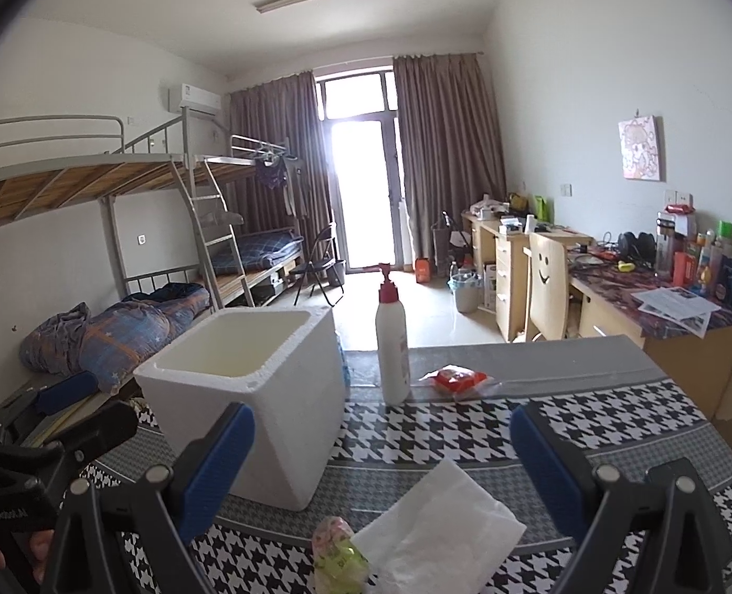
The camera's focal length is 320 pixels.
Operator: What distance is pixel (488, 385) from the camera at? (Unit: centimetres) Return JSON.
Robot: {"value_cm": 44.2}
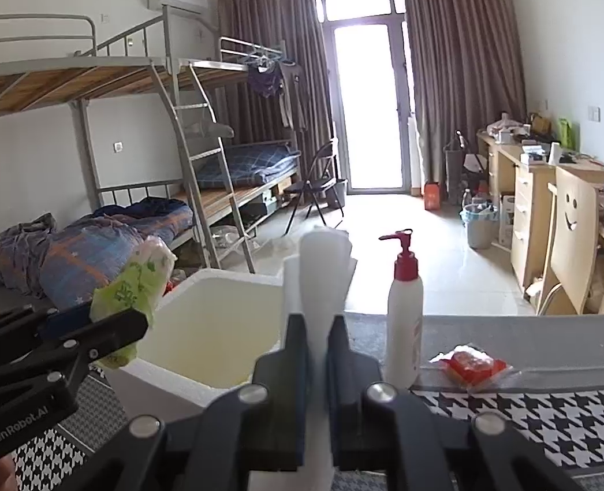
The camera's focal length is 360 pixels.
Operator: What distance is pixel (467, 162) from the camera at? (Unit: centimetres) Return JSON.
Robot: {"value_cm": 285.0}
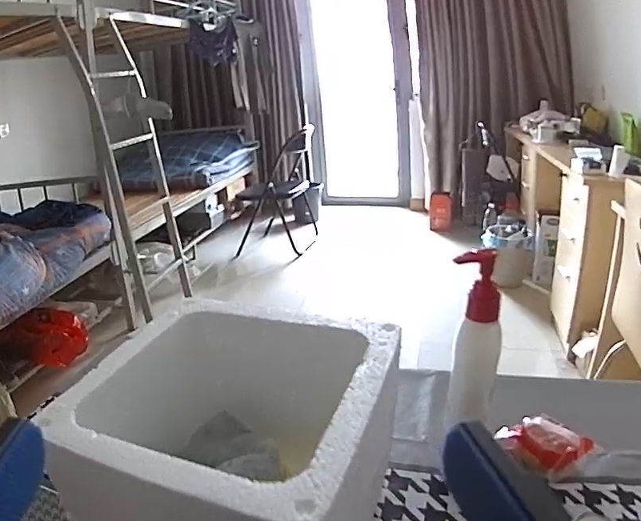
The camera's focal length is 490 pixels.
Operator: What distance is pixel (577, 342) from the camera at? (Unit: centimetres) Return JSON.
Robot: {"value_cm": 179.1}
